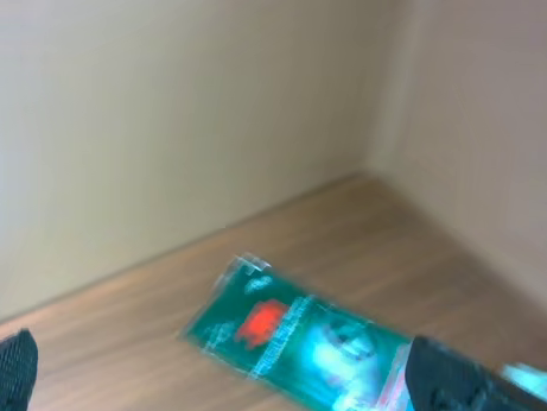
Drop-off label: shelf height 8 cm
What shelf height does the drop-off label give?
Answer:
8 cm
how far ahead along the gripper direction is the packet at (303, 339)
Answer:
about 28.8 centimeters
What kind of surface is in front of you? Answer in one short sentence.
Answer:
It is a brown, wood-look surface that meets pale walls.
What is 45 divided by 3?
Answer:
15
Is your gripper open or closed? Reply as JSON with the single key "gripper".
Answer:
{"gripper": "open"}
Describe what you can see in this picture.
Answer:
A shiny green packet with a red patch lies on a brown wood-look surface near the corner of two pale walls, with dark gripper fingertips at the lower edges of the view.
